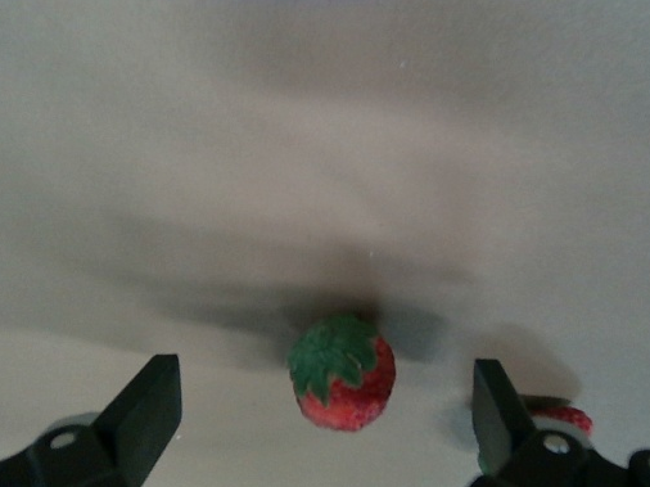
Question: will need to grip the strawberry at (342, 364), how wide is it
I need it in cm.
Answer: 3.1 cm

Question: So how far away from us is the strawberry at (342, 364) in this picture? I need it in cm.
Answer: 13.8 cm

